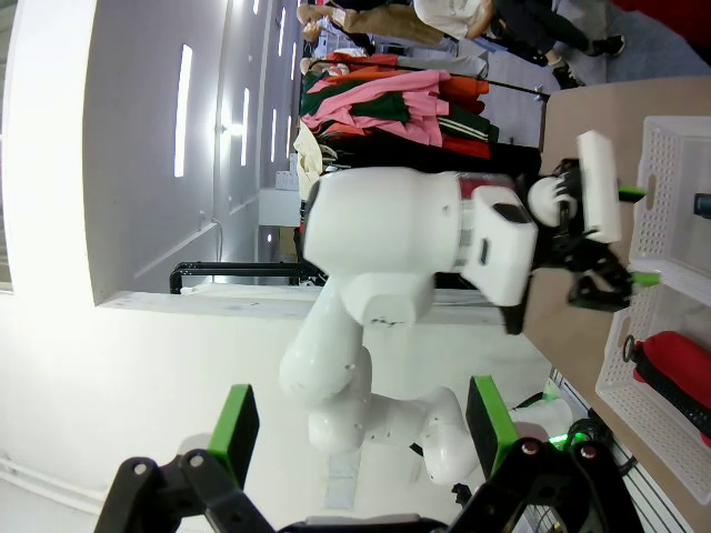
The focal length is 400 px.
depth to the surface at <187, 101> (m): 2.6
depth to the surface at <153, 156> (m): 2.2
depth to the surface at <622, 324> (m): 0.5
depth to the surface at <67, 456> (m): 1.8
